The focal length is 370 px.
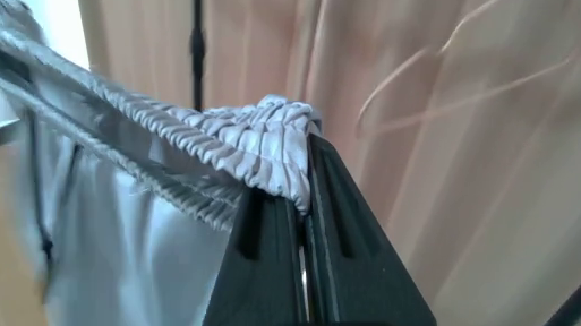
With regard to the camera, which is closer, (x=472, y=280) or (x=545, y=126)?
(x=545, y=126)

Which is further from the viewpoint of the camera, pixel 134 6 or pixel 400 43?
pixel 134 6

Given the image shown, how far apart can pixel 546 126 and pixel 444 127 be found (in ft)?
0.545

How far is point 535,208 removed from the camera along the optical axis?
0.728 m

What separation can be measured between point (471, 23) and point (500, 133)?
207mm

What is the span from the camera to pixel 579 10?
0.550 meters

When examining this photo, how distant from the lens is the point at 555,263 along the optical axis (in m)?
0.752

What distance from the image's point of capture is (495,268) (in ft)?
2.737

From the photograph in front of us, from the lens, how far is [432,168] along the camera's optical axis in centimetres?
81.2

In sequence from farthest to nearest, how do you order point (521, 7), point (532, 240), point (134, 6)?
point (134, 6)
point (532, 240)
point (521, 7)

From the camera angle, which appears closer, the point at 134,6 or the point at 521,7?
the point at 521,7

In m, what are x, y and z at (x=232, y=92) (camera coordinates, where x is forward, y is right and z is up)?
(1.038, -0.165, 0.201)

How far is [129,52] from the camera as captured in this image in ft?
4.044

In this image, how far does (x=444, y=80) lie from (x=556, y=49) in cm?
17.1

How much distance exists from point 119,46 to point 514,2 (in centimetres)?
116.4

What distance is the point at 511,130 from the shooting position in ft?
2.231

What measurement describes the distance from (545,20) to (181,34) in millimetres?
852

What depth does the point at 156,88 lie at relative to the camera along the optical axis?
1.236 metres

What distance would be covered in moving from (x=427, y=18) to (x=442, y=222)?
0.448m

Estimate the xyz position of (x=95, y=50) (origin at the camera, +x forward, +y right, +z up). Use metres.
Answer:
(1.361, -0.750, 0.434)

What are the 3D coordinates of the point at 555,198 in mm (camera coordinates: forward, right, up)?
(697, 484, -65)

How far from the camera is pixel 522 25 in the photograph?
0.595 meters

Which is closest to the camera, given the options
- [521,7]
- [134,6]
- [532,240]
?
[521,7]
